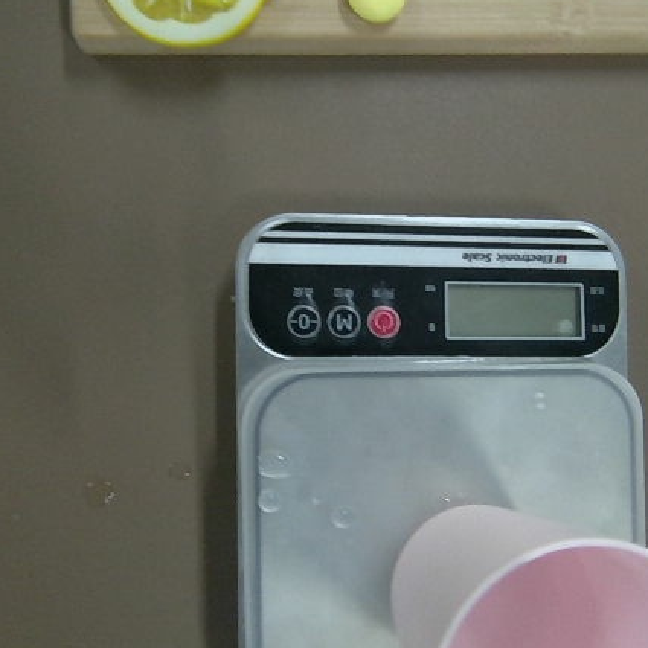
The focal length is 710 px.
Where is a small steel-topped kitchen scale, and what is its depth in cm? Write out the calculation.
Location: (432, 363)
Edge pixels: (238, 452), (640, 447)
Apparent span = sqrt((640 - 238)^2 + (452 - 447)^2) = 402 px
Physical span: about 14.3 cm
Distance = focal length * physical span / apparent span = 710 * 14.3 / 402 = 25.3 cm
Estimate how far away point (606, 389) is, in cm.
25.4
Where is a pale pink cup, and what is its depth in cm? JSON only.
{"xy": [581, 633], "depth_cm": 21.6}
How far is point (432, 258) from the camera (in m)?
0.260
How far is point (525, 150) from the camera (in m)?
0.289
